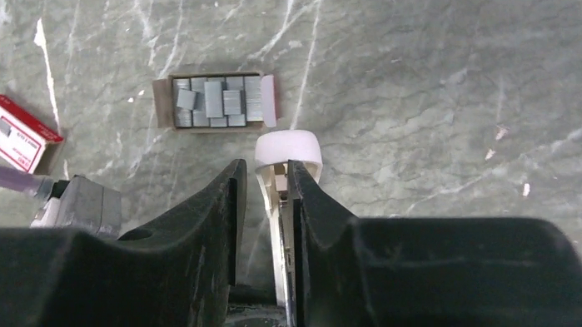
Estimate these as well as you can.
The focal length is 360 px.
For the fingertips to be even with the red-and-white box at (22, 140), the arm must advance 8.9 centimeters.
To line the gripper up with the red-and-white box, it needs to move 19.6 centimeters left.
